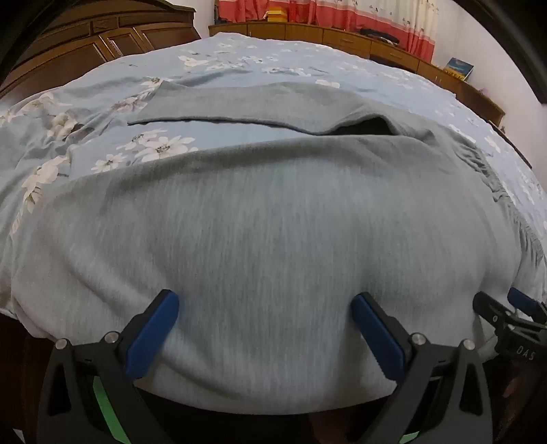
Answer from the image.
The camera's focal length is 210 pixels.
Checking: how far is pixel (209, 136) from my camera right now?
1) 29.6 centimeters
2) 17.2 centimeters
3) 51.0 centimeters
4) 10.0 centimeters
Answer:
2
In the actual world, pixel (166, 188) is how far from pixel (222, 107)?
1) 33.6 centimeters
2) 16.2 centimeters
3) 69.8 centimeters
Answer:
2
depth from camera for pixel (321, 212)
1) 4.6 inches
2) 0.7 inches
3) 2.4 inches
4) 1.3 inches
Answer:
1
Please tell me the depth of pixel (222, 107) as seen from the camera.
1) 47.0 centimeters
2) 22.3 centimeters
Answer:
2
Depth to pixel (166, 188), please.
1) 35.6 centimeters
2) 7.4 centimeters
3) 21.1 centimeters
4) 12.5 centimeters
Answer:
4
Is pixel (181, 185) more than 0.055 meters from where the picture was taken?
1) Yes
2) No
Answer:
1
